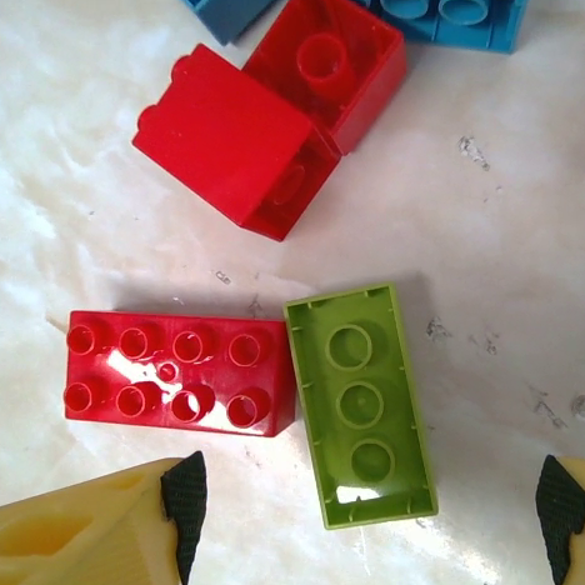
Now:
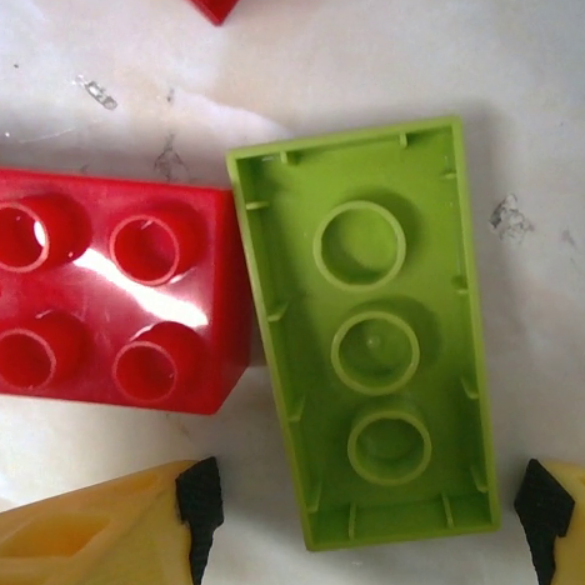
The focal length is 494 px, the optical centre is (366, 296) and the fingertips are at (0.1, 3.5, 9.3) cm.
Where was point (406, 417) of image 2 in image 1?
[378, 442]
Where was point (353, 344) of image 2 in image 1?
[348, 401]
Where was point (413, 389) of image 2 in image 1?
[381, 426]
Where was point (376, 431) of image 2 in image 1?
[364, 453]
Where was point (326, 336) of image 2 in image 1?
[334, 396]
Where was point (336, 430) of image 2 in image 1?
[341, 451]
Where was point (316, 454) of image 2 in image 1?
[331, 467]
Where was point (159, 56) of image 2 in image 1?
[252, 258]
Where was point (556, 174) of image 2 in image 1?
[460, 305]
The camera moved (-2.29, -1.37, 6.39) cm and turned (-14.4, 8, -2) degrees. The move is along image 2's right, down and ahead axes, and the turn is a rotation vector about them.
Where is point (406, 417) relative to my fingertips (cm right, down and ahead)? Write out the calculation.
Match in image 1: (378, 442)
Lens distortion: small
Without the rotation = (378, 442) rotated by (14.4, -8, 2) degrees = (307, 313)
Parallax in y = 313 − 417 = -104 px
Pixels from centre = 313 − 296 = 17 px
Depth = (focal length × move down − pixels from centre × move ahead) / parallax = (494 × (-1.37) − 17 × 6.39) / (-104) = (-676.78 − 108.63) / (-104) = -785.41 / (-104) = 7.6 cm
Right of the camera = (x − centre x) × depth / focal length = (406 − 366) × 7.6 / 494 = 0.6 cm
Down from the camera = (y − centre y) × depth / focal length = (417 − 296) × 7.6 / 494 = 1.9 cm
From the fingertips = (right, down, depth) − fingertips = (0.6, 1.9, 7.6) − (0.1, 3.5, 9.3) = (0.5, -1.6, -1.7) cm
Would closing now pinch that exact spot? no
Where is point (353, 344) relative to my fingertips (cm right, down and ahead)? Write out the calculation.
Match in image 1: (348, 401)
Lens distortion: small
Without the rotation = (348, 401) rotated by (14.4, -8, 2) degrees = (277, 274)
Parallax in x = 277 − 353 = -76 px
Pixels from centre = 277 − 366 = -89 px
Depth = (focal length × move right − pixels from centre × move ahead) / parallax = (494 × (-2.29) − (-89) × 6.39) / (-76) = (-1131.26 − (-568.71)) / (-76) = -562.55 / (-76) = 7.4 cm
Right of the camera = (x − centre x) × depth / focal length = (353 − 366) × 7.4 / 494 = -0.2 cm
Down from the camera = (y − centre y) × depth / focal length = (344 − 296) × 7.4 / 494 = 0.7 cm
From the fingertips = (right, down, depth) − fingertips = (-0.2, 0.7, 7.4) − (0.1, 3.5, 9.3) = (-0.3, -2.8, -1.9) cm
Would closing now pinch that exact spot? no
